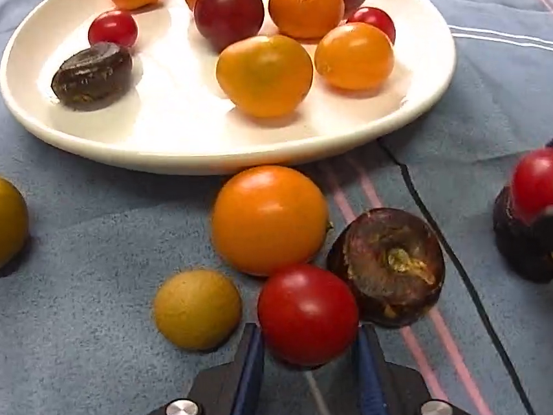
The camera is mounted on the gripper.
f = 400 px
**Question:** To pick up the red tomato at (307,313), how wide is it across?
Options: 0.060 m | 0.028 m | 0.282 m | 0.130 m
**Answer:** 0.028 m

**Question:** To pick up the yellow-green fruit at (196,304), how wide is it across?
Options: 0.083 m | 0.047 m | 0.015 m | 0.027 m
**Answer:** 0.027 m

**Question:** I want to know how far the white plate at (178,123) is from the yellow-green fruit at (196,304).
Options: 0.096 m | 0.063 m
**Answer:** 0.096 m

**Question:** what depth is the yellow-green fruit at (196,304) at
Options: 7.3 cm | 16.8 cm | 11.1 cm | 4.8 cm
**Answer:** 11.1 cm

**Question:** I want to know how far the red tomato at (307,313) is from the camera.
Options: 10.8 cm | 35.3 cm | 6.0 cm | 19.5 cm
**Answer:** 10.8 cm

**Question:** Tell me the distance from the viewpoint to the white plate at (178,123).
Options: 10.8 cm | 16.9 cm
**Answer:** 16.9 cm

